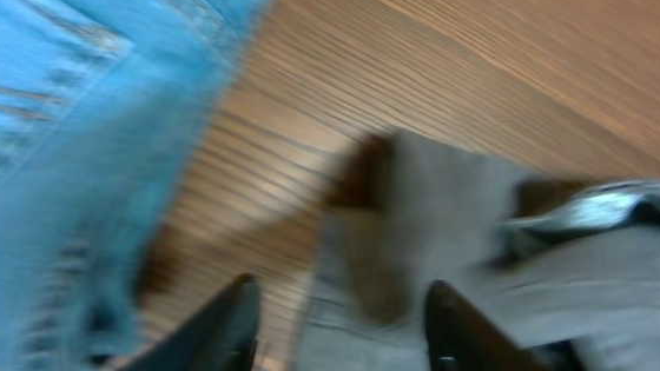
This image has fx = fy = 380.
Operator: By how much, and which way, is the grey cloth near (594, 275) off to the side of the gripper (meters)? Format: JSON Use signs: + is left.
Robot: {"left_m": -0.144}
